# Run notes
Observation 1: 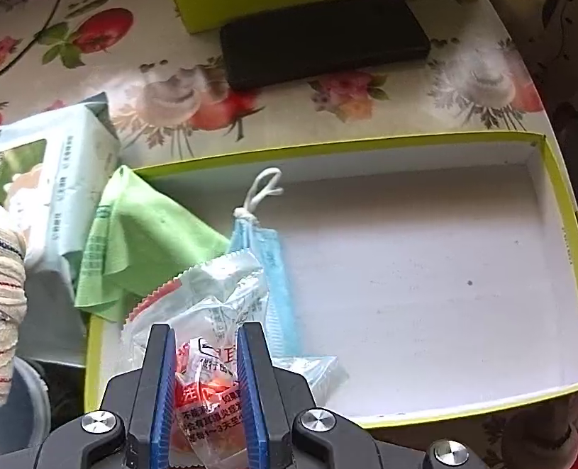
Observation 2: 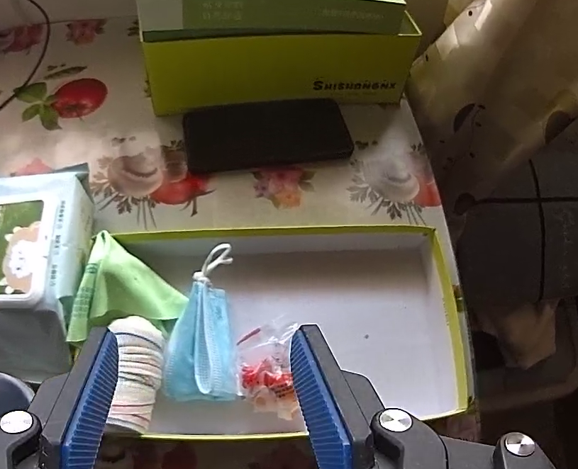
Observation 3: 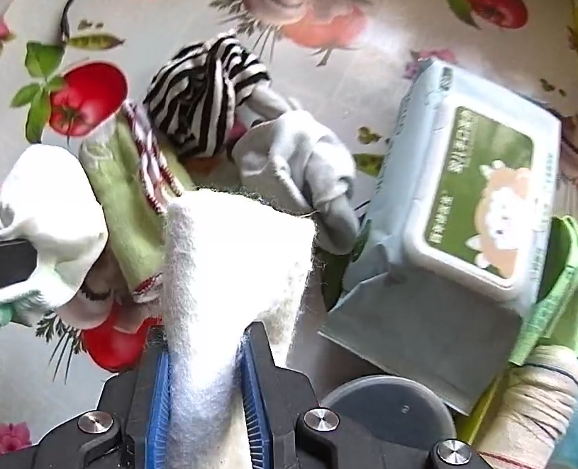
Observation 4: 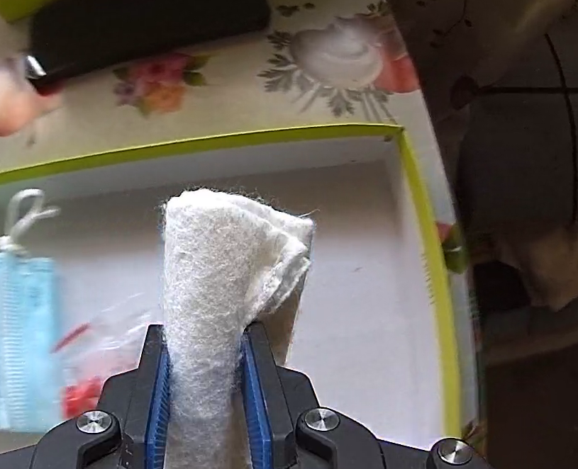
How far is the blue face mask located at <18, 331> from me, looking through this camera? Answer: 16.1 centimetres
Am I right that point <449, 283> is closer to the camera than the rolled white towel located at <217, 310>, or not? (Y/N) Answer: N
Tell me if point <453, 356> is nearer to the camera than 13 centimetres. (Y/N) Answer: N
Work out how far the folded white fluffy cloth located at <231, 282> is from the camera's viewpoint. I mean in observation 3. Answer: 11.0 centimetres
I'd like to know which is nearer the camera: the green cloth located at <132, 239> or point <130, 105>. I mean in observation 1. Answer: the green cloth located at <132, 239>
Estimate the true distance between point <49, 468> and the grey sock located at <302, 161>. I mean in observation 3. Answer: 18.5 centimetres
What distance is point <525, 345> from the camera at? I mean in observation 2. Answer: 61.2 centimetres
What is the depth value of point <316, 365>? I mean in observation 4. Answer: 19.2 centimetres
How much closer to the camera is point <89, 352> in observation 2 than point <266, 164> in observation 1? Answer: 16.0 centimetres
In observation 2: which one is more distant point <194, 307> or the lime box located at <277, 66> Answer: the lime box located at <277, 66>
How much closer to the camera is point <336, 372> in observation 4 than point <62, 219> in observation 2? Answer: 10.4 centimetres
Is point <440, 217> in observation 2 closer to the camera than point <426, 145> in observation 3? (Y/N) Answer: N
